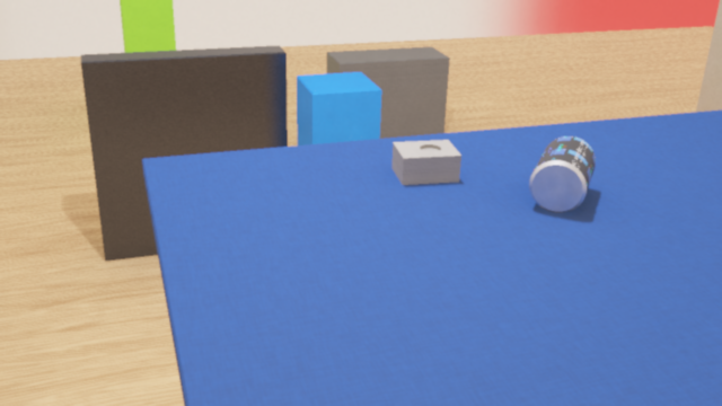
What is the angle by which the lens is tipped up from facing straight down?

~65 deg.

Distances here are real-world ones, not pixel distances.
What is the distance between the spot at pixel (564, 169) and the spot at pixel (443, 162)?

~17.7 centimetres.

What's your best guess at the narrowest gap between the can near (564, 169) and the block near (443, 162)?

~10.6 centimetres.

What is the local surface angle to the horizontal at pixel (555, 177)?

~90 deg.

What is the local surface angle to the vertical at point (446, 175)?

~0 deg.

